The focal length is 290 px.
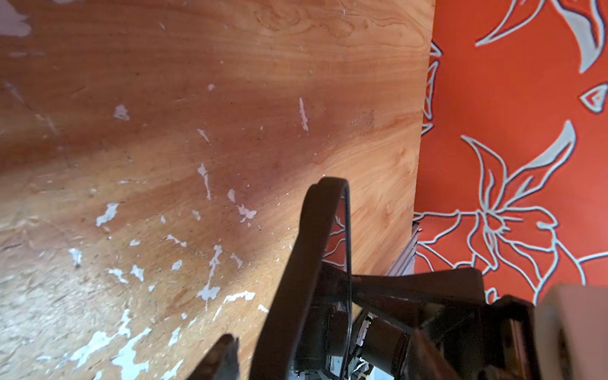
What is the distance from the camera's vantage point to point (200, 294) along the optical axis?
194 mm

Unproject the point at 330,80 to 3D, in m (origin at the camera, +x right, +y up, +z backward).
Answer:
(0.025, 0.096, -0.267)

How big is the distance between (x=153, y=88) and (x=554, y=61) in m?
0.610

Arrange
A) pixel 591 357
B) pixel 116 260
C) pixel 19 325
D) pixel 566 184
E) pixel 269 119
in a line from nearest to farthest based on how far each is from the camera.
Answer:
1. pixel 591 357
2. pixel 19 325
3. pixel 116 260
4. pixel 269 119
5. pixel 566 184

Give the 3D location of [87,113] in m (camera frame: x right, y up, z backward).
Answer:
(-0.091, 0.030, -0.126)

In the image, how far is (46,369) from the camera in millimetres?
133

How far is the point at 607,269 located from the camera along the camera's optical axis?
499 millimetres

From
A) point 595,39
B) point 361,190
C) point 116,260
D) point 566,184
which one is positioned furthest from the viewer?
point 566,184

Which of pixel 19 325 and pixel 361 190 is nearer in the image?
pixel 19 325

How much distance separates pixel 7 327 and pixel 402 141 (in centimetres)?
46.3

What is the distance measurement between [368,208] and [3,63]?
364mm

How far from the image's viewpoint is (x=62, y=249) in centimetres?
12.9

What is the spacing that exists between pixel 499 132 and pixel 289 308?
0.611m

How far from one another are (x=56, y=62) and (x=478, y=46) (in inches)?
24.43

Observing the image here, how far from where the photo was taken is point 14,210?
4.50 inches

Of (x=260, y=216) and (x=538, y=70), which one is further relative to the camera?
(x=538, y=70)

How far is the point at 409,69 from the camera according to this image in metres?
0.431

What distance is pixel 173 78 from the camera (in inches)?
5.95

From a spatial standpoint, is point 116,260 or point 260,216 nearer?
point 116,260

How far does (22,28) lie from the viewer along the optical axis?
10.6 cm

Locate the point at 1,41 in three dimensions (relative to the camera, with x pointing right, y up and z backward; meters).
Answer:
(-0.103, 0.048, -0.103)

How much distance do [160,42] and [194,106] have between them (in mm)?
33

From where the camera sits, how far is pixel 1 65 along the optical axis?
104 mm
